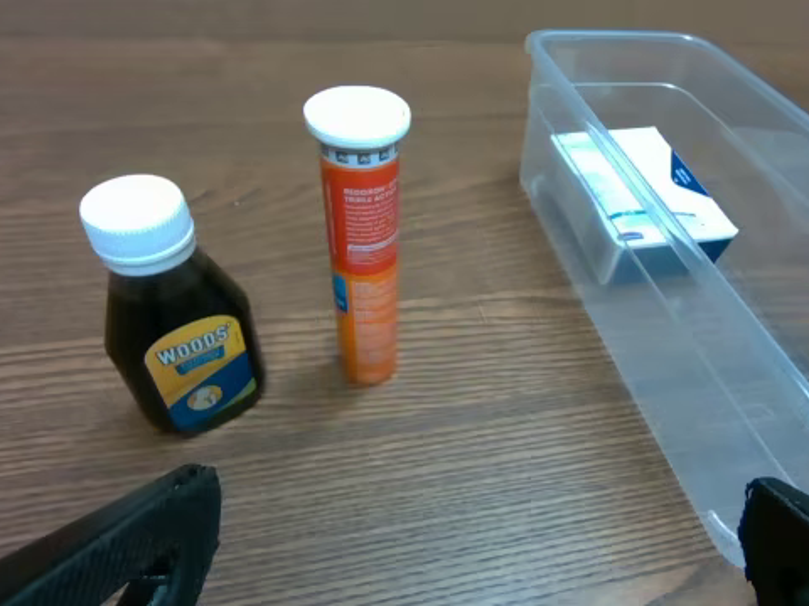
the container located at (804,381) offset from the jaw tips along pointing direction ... 73mm.
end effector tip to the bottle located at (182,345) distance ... 150mm.
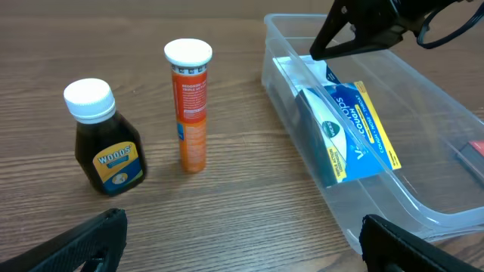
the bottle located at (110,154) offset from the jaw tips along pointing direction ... 101mm.
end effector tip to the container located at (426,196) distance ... 279mm.
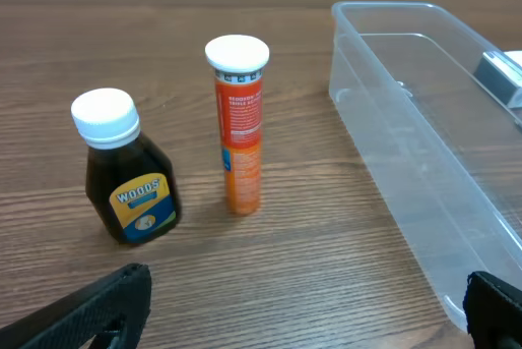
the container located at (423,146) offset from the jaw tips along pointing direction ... 136mm.
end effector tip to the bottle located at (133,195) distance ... 152mm.
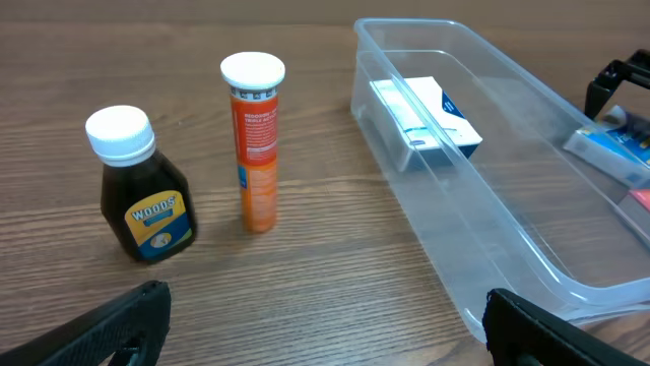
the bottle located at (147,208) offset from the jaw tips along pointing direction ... 101mm.
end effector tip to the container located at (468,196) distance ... 141mm.
